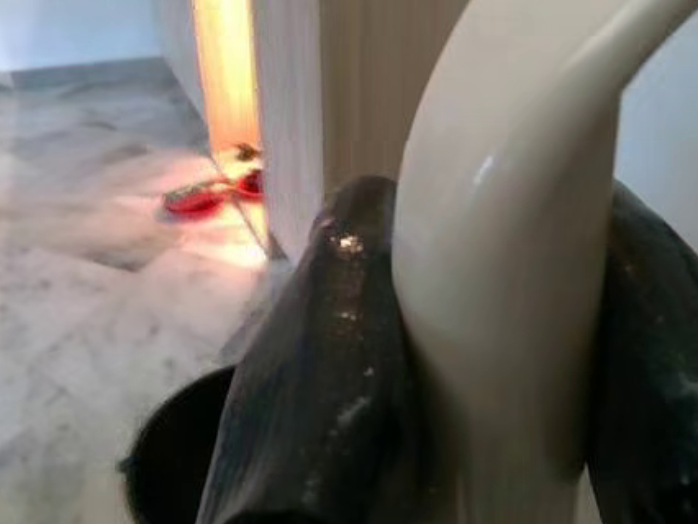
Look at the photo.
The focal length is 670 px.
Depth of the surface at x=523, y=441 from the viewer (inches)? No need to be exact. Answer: 3 in.
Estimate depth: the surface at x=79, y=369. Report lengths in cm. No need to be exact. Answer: I'd say 120 cm.
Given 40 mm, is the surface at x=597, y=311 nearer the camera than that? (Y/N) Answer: N
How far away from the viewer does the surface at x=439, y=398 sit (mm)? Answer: The camera is 65 mm from the surface at x=439, y=398.
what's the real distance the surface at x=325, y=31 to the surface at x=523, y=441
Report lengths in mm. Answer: I get 883 mm.
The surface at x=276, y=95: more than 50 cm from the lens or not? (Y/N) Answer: Y
